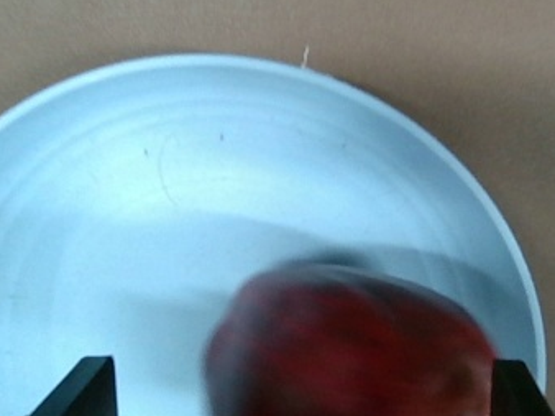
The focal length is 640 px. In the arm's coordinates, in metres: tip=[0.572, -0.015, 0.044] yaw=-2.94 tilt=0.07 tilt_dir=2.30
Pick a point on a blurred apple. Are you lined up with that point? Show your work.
Blurred apple: at (353, 403)
Going straight down, the gripper lands at: (303, 395)
Gap right in the image ≈ 0.012 m
Gap up in the image ≈ 0.007 m
Image right, in the arm's axes = (cos(yaw), sin(yaw)) = (cos(-2.94), sin(-2.94)) = (-0.980, -0.200)
Image up, in the arm's axes = (-sin(yaw), cos(yaw)) = (0.200, -0.980)
Move = gap right · image right + gap up · image up = 0.012 · (-0.980, -0.200) + 0.007 · (0.200, -0.980) = (-0.010, -0.009) m
New position = tip + move = (0.572, -0.015) + (-0.010, -0.009) = (0.562, -0.024) m
Distance to move = √((-0.010)² + (-0.009)²) = 0.013 m
Lined up (within 0.02 m)? 0.013 < 0.02, so yes
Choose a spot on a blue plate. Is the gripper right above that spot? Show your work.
Blue plate: at (58, 231)
Going straight down, the gripper lands at: (303, 395)
Gap right in the image ≈ -0.074 m
Gap up in the image ≈ 0.036 m
Image right, in the arm's axes = (cos(yaw), sin(yaw)) = (cos(-2.94), sin(-2.94)) = (-0.980, -0.200)
Image up, in the arm's axes = (-sin(yaw), cos(yaw)) = (0.200, -0.980)
Move = gap right · image right + gap up · image up = -0.074 · (-0.980, -0.200) + 0.036 · (0.200, -0.980) = (0.080, -0.020) m
New position = tip + move = (0.572, -0.015) + (0.080, -0.020) = (0.652, -0.035) m
Distance to move = √(0.080² + (-0.020)²) = 0.082 m
Lined up (within 0.02 m)? 0.082 ≥ 0.02, so no
